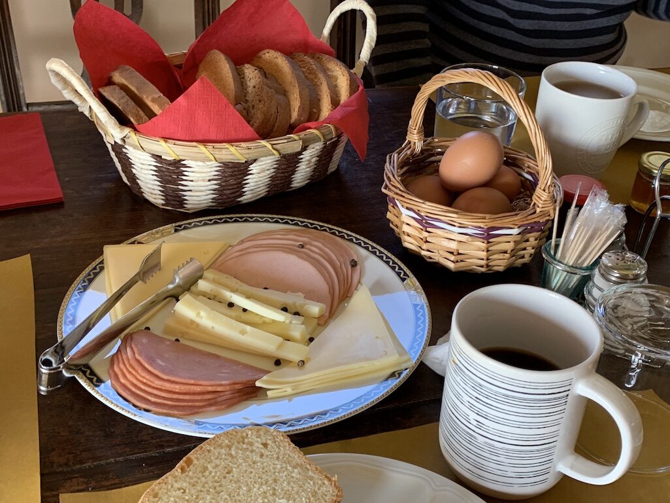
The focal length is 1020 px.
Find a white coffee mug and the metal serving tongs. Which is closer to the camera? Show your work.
White coffee mug: at (586, 114), depth: about 95.5 cm
Metal serving tongs: at (71, 364), depth: about 74.5 cm
Compare the depths: 74.5 < 95.5
Closer to the camera: metal serving tongs
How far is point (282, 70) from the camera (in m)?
1.00
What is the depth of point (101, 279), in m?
0.84
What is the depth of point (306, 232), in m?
0.90
